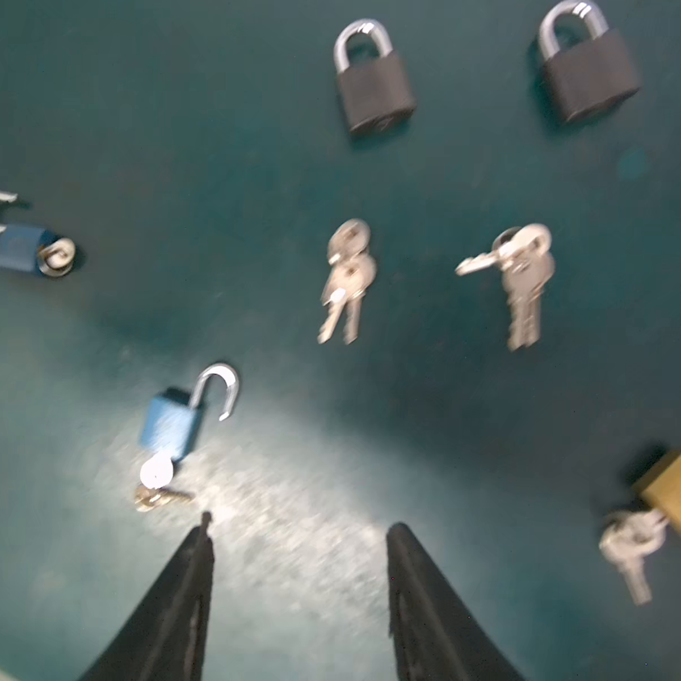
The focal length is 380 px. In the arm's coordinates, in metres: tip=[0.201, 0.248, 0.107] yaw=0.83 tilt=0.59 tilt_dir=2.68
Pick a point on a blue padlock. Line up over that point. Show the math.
Blue padlock: at (32, 249)
Where the gripper would land: (331, 458)
Error right in the image ≈ -0.158 m
Error up in the image ≈ 0.101 m
Image right, in the arm's axes = (cos(yaw), sin(yaw)) = (cos(0.83), sin(0.83)) = (0.675, 0.738)
Image up, in the arm's axes = (-sin(yaw), cos(yaw)) = (-0.738, 0.675)
Move = error right * image right + error up * image up = -0.158 * (0.675, 0.738) + 0.101 * (-0.738, 0.675) = (-0.181, -0.048) m
New position = tip + move = (0.201, 0.248) + (-0.181, -0.048) = (0.020, 0.200) m
Length of the move = sqrt((-0.181)^2 + (-0.048)^2) = 0.187 m
Lined up before moving (within 0.02 m)? 0.187 >= 0.02, so no
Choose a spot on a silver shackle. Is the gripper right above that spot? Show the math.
Silver shackle: at (369, 26)
Where the gripper would land: (331, 458)
Error right in the image ≈ 0.022 m
Error up in the image ≈ 0.203 m
Image right, in the arm's axes = (cos(yaw), sin(yaw)) = (cos(0.83), sin(0.83)) = (0.675, 0.738)
Image up, in the arm's axes = (-sin(yaw), cos(yaw)) = (-0.738, 0.675)
Move = error right * image right + error up * image up = 0.022 * (0.675, 0.738) + 0.203 * (-0.738, 0.675) = (-0.135, 0.153) m
New position = tip + move = (0.201, 0.248) + (-0.135, 0.153) = (0.066, 0.401) m
Length of the move = sqrt((-0.135)^2 + 0.153^2) = 0.204 m
Lined up (within 0.02 m)? 0.204 >= 0.02, so no
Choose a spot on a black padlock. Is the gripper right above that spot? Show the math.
Black padlock: at (592, 79)
Where the gripper would land: (331, 458)
Error right in the image ≈ 0.119 m
Error up in the image ≈ 0.162 m
Image right, in the arm's axes = (cos(yaw), sin(yaw)) = (cos(0.83), sin(0.83)) = (0.675, 0.738)
Image up, in the arm's axes = (-sin(yaw), cos(yaw)) = (-0.738, 0.675)
Move = error right * image right + error up * image up = 0.119 * (0.675, 0.738) + 0.162 * (-0.738, 0.675) = (-0.039, 0.197) m
New position = tip + move = (0.201, 0.248) + (-0.039, 0.197) = (0.162, 0.445) m
Length of the move = sqrt((-0.039)^2 + 0.197^2) = 0.201 m
Lined up (within 0.02 m)? 0.201 >= 0.02, so no
